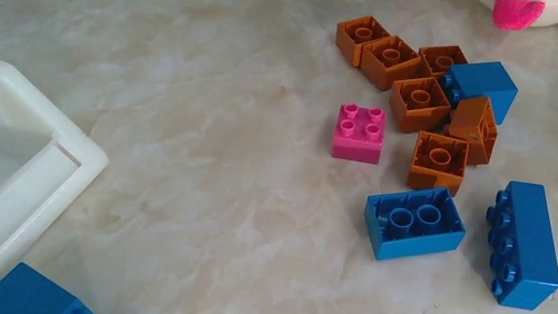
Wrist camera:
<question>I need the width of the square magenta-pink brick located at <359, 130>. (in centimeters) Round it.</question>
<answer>Approximately 3 cm.</answer>
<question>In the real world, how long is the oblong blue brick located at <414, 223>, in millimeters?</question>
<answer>Approximately 51 mm.</answer>
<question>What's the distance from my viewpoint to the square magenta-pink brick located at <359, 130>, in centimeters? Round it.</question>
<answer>Approximately 28 cm.</answer>
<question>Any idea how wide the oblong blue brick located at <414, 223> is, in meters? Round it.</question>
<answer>Approximately 0.04 m.</answer>
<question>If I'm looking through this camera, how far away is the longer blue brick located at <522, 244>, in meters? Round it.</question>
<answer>Approximately 0.22 m.</answer>
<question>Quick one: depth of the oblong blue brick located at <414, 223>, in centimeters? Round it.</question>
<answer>Approximately 25 cm.</answer>
